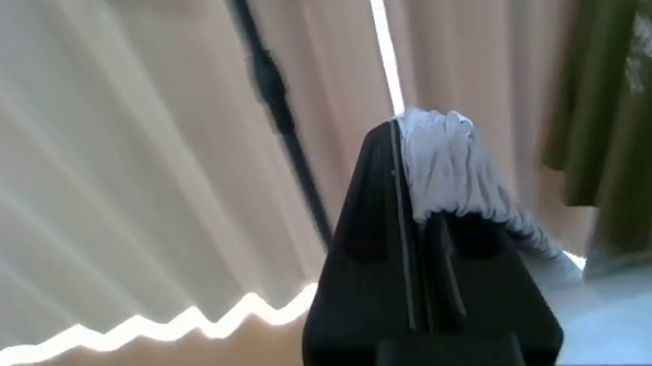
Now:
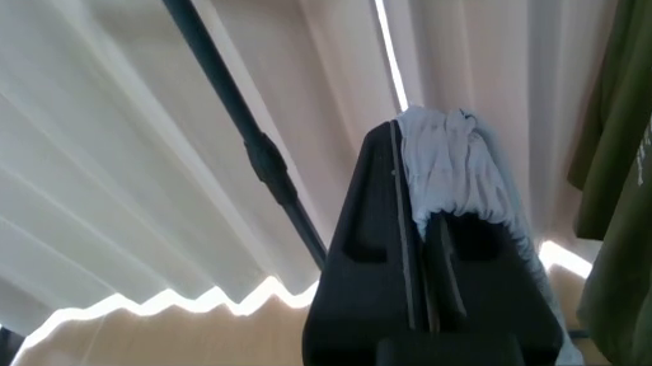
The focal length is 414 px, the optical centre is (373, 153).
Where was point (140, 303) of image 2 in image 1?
[103, 333]
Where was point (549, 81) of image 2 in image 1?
[526, 53]
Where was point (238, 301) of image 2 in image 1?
[215, 321]
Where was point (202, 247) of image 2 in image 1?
[179, 256]
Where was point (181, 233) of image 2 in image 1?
[157, 238]
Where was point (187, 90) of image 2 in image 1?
[177, 62]
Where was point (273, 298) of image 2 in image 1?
[252, 316]
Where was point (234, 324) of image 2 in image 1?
[208, 350]
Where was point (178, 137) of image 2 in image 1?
[163, 118]
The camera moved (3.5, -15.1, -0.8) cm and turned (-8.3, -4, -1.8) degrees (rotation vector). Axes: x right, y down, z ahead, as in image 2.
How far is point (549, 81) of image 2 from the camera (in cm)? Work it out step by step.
Same point in image 1: (526, 53)
Lens distortion: small
With the camera's turn undone = (526, 53) rotated by (8.3, 4, 1.8) degrees = (572, -12)
Disparity in y = -12 − 81 = -93 px
Pixels from centre = -12 − 153 = -165 px
Depth = (focal length × move down − pixels from centre × move ahead) / disparity = (414 × (-15.1) − (-165) × (-0.8)) / (-93) = (-6251.4 − 132) / (-93) = -6383.4 / (-93) = 68.6 cm
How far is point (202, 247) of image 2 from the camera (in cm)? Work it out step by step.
Same point in image 1: (179, 256)
Lens distortion: small
With the camera's turn undone = (179, 256) rotated by (8.3, 4, 1.8) degrees = (215, 187)
Disparity in y = 187 − 247 = -60 px
Pixels from centre = 187 − 153 = 34 px
Depth = (focal length × move down − pixels from centre × move ahead) / disparity = (414 × (-15.1) − 34 × (-0.8)) / (-60) = (-6251.4 − (-27.2)) / (-60) = -6224.2 / (-60) = 103.7 cm
